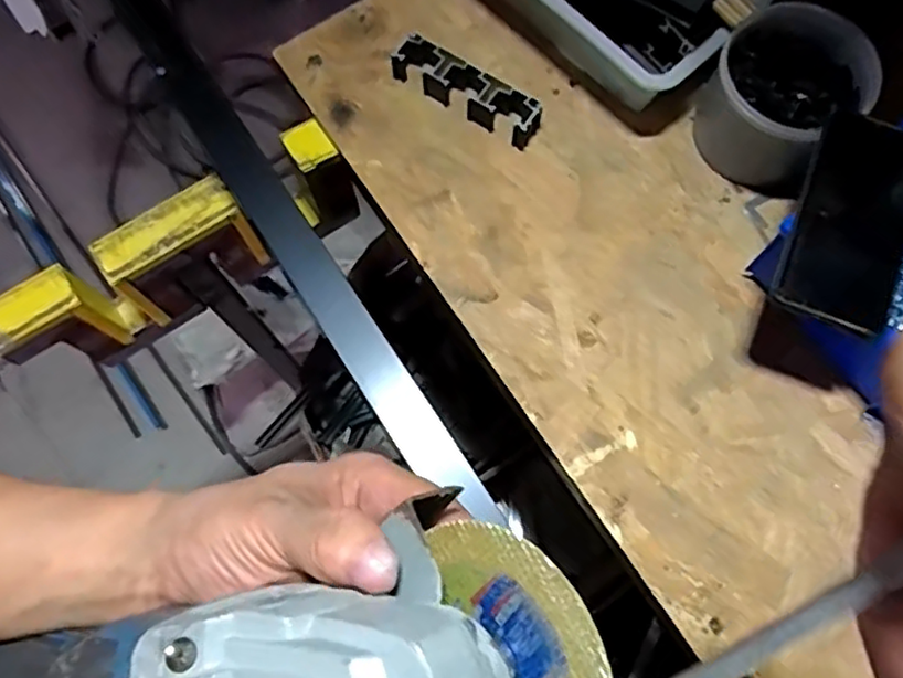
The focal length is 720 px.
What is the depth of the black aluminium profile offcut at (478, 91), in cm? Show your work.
Edges: (397, 50), (537, 130)
True size ≈ 13.9 cm
Apparent size = √((537 − 397)² + (130 − 50)²) = 161 px
Depth = focal length × true size ÷ apparent size = 720 × 13.9 ÷ 161 = 62.2 cm
